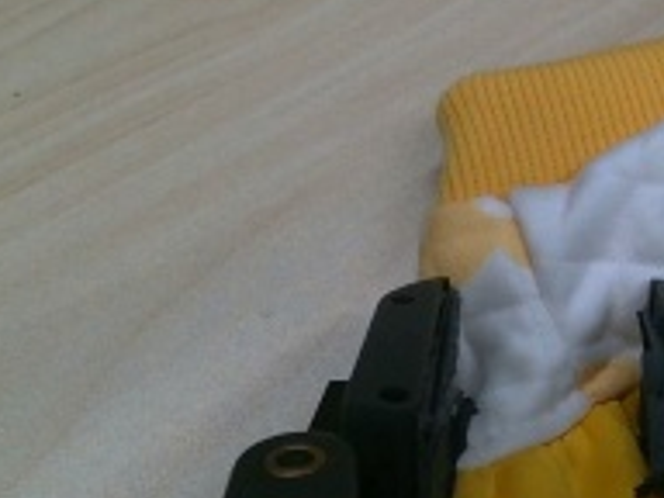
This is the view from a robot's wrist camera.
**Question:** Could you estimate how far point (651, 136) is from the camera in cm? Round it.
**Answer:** 9

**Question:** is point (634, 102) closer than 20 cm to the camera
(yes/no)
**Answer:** Yes

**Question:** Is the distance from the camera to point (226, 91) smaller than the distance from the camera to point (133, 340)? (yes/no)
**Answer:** No

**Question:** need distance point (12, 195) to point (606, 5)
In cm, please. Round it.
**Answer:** 11

